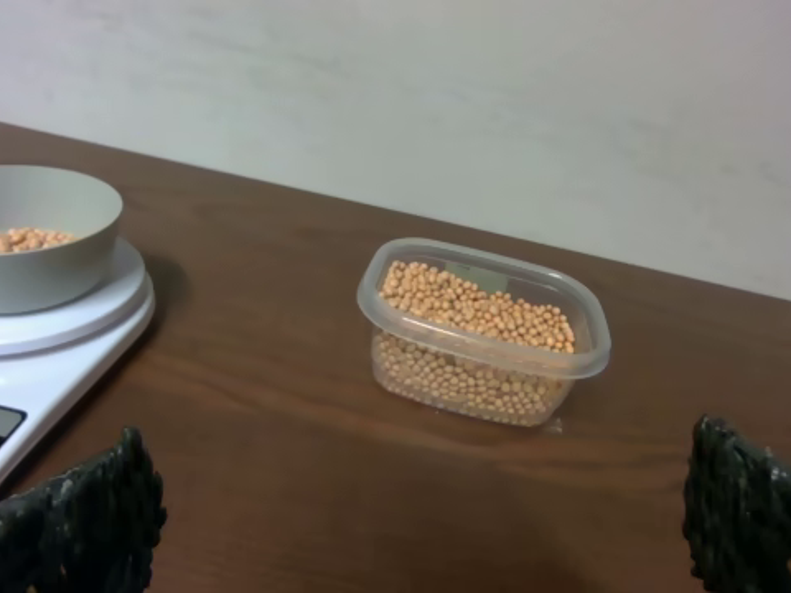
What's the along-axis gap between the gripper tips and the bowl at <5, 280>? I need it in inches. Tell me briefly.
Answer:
Something like 7.0 inches.
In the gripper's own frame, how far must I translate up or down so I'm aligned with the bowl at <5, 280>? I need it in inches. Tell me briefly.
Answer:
It's 1.4 inches down.
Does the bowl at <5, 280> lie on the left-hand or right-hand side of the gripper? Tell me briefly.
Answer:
Should be left.
